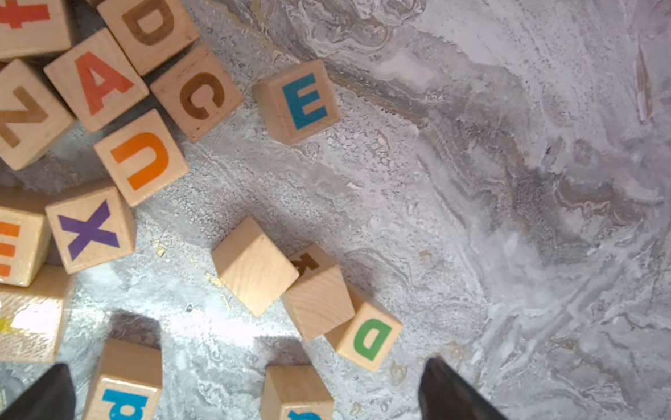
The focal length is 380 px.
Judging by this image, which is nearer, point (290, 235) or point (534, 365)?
point (290, 235)

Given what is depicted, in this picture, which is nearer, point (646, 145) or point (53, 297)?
point (53, 297)

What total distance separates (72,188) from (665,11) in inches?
15.27

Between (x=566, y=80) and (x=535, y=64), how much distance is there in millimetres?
28

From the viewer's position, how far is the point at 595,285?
0.34 m

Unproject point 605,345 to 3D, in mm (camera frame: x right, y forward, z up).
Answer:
(195, 356, -92)

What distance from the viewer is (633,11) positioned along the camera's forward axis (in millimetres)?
291

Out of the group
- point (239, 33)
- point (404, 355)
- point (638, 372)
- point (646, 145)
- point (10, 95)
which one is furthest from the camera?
point (638, 372)

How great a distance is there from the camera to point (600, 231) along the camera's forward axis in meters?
0.33

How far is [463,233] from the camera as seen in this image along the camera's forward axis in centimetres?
27.2

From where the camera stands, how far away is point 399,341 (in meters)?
0.27

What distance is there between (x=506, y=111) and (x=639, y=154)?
122 millimetres

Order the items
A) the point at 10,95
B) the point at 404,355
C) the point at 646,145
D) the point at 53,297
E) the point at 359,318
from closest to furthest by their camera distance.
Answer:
the point at 10,95 → the point at 53,297 → the point at 359,318 → the point at 404,355 → the point at 646,145

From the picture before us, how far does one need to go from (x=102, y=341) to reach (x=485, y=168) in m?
0.24

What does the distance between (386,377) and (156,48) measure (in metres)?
0.23

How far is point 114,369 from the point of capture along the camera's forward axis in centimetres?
16.8

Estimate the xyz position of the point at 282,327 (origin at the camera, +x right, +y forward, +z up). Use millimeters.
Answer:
(-33, 230, -63)

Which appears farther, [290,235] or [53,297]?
[290,235]

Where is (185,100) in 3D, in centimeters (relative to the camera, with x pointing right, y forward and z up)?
(-6.3, 14.8, 4.3)

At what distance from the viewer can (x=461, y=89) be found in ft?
0.81

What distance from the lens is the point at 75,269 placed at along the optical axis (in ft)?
0.47

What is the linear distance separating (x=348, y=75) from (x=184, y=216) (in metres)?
0.11

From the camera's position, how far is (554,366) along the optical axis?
33.7 centimetres
